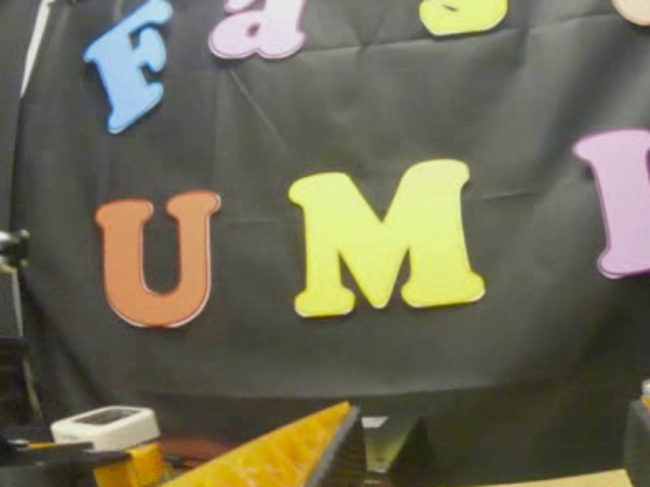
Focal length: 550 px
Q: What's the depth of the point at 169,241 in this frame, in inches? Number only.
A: 41.4
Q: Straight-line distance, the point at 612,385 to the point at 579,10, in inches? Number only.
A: 31.8
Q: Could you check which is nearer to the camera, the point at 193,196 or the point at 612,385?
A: point at 612,385
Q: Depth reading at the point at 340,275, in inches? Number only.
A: 37.1
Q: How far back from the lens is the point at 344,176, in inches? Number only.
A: 37.9
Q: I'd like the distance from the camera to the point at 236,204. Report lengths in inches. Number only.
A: 40.1
